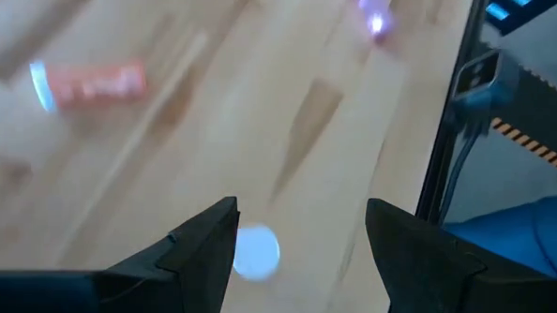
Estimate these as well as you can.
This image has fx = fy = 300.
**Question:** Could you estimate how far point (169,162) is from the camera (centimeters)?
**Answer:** 21.4

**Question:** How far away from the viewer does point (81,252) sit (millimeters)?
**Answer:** 185

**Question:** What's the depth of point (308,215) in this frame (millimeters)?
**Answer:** 235

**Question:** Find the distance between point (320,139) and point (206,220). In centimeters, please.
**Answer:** 18.3

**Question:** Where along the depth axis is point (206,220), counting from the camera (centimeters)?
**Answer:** 8.3

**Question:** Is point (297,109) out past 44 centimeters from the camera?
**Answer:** No.

